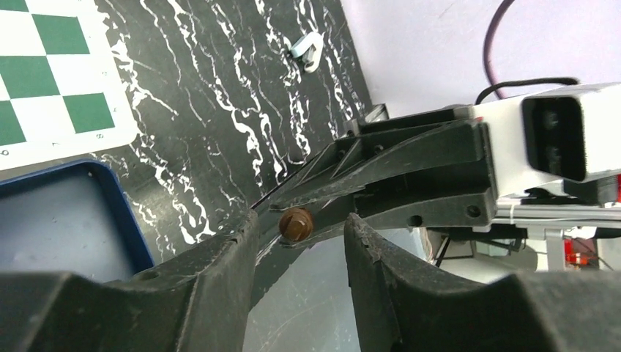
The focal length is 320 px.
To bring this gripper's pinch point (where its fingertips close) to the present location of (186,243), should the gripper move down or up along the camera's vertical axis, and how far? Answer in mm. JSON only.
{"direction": "down", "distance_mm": 61}

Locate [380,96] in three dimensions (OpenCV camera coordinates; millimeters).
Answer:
(180, -197, 754)

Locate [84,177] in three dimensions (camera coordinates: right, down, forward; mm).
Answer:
(-214, -1, 305)

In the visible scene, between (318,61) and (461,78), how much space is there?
0.29 metres

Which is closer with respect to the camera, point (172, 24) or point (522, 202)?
point (172, 24)

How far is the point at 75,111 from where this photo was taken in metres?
0.30

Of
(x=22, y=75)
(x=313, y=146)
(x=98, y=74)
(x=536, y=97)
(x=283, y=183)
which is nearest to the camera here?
(x=536, y=97)

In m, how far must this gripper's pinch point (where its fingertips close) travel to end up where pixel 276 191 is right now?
0.35

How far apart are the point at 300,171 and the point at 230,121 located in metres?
0.16

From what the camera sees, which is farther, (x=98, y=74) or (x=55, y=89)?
(x=98, y=74)

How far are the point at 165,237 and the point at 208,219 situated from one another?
58mm

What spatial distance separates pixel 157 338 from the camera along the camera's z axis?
0.05m

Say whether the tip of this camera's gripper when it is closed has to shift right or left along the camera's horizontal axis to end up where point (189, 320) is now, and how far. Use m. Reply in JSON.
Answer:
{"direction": "left", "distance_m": 0.019}

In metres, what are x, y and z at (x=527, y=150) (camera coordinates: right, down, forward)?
(0.128, -0.016, 0.180)

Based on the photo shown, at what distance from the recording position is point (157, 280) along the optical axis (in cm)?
6.7

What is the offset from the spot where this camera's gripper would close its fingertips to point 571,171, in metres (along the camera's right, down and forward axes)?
(0.133, -0.021, 0.004)

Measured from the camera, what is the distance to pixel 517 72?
1.909ft

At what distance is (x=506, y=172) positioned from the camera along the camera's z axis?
18.8 centimetres

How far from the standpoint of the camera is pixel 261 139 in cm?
48.3

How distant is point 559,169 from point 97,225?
37.3 centimetres

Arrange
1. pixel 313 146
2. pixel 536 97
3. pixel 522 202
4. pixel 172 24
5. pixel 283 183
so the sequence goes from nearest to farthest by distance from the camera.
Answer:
pixel 536 97
pixel 172 24
pixel 283 183
pixel 313 146
pixel 522 202

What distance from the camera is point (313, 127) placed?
576 mm

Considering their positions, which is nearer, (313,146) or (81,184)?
(81,184)

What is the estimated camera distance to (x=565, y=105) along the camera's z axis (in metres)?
0.15

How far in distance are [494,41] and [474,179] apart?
0.53m

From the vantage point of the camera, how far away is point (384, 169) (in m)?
0.18

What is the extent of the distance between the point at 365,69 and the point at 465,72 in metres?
0.21
